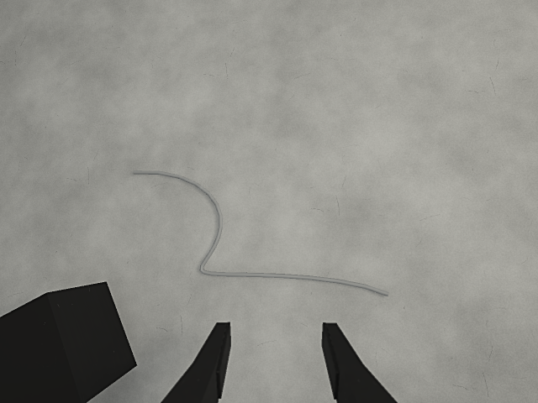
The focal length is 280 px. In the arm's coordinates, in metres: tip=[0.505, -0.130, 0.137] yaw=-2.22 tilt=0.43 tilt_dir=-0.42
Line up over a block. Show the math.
Block: at (63, 347)
Going straight down, the gripper lands at: (285, 299)
Gap right in the image ≈ -0.132 m
Gap up in the image ≈ -0.021 m
Image right, in the arm's axes = (cos(yaw), sin(yaw)) = (cos(-2.22), sin(-2.22)) = (-0.605, -0.797)
Image up, in the arm's axes = (-sin(yaw), cos(yaw)) = (0.797, -0.605)
Move = gap right * image right + gap up * image up = -0.132 * (-0.605, -0.797) + (-0.021) * (0.797, -0.605) = (0.063, 0.118) m
New position = tip + move = (0.505, -0.130) + (0.063, 0.118) = (0.568, -0.012) m
Length of the move = sqrt(0.063^2 + 0.118^2) = 0.134 m
Lined up before the move (within 0.02 m)? 0.134 >= 0.02, so no
